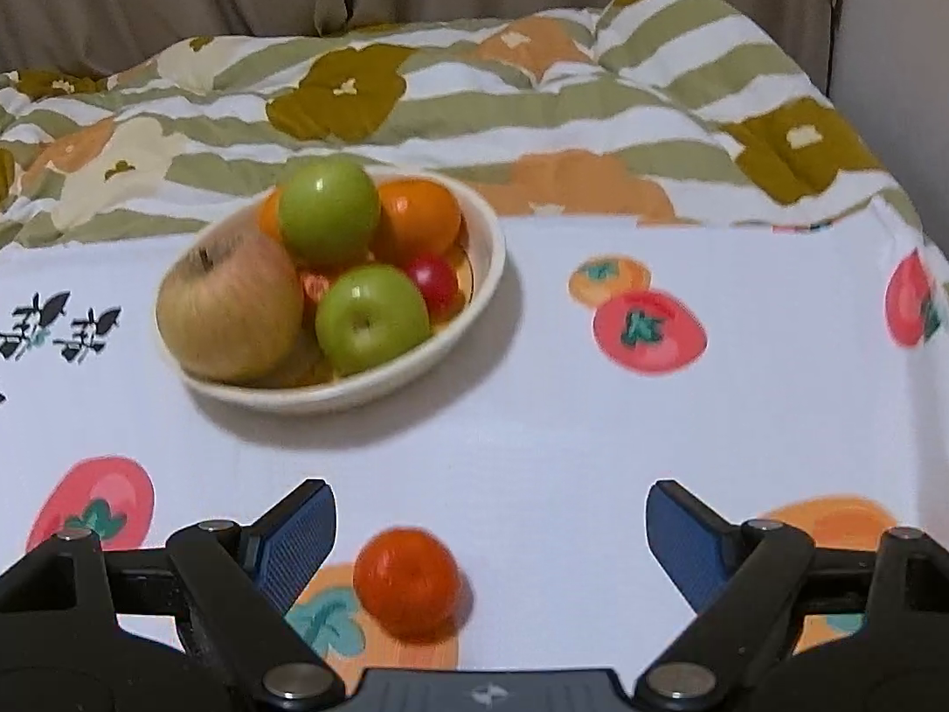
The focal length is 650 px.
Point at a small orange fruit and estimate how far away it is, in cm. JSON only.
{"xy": [421, 219], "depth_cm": 35.0}
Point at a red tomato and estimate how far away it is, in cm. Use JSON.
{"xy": [106, 495], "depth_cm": 28.1}
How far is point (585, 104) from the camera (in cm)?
82.1
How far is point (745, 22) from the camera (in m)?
0.920
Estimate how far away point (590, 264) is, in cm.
37.3
